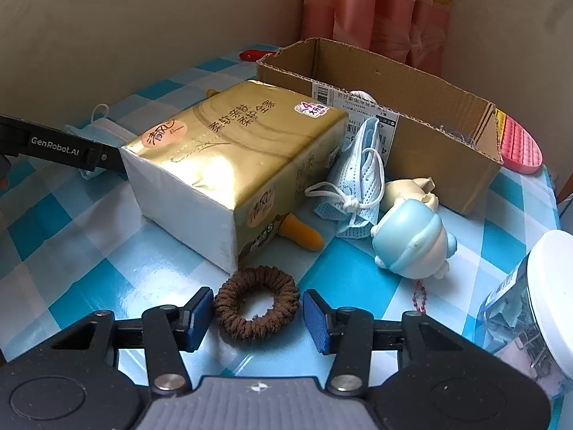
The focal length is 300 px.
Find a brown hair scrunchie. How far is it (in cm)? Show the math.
Location: (232, 294)
Endpoints: (218, 317), (296, 287)
Span in pixels = √((296 − 218)² + (317 − 287)²) = 84 px
Actual span ≈ 4.3 cm
Depth = focal length × actual span / span in pixels = 300 × 4.3 / 84 = 15.4 cm
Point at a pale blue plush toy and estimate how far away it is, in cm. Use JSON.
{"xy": [413, 245], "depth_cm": 14.8}
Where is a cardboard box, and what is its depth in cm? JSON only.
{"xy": [440, 132], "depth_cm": 18.2}
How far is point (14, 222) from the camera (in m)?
0.198
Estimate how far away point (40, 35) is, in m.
0.203
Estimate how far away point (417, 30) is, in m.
0.530
